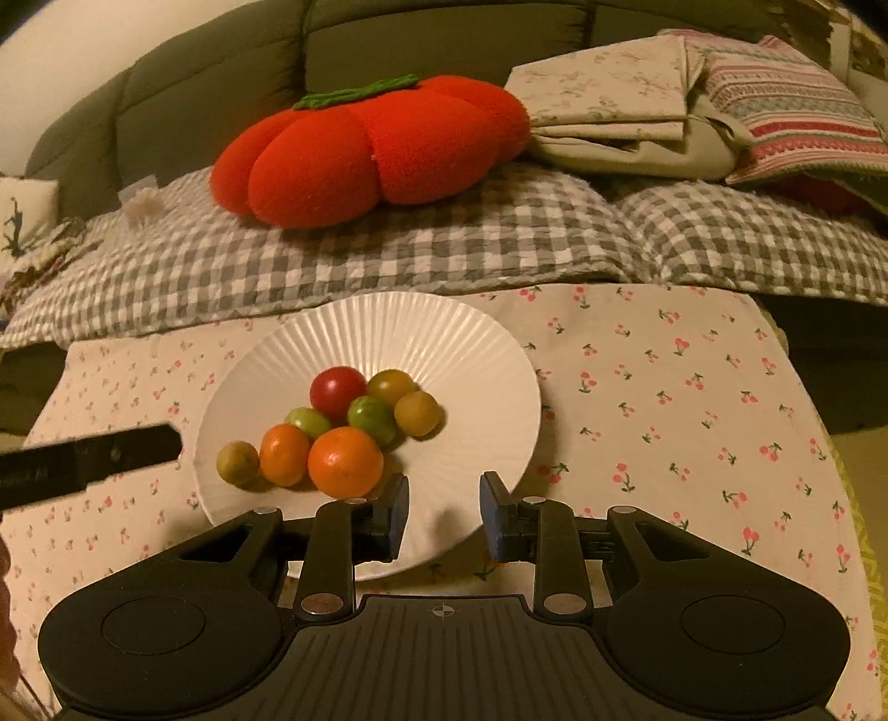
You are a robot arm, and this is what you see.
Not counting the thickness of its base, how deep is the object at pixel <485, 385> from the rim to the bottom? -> 4 cm.
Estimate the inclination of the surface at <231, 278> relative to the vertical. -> 54 degrees.
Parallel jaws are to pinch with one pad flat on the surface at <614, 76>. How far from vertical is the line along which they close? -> 33 degrees.
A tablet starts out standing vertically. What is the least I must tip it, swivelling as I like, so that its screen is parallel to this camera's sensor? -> 44 degrees.
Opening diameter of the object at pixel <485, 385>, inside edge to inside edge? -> 20 cm.
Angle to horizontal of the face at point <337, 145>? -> 36 degrees.
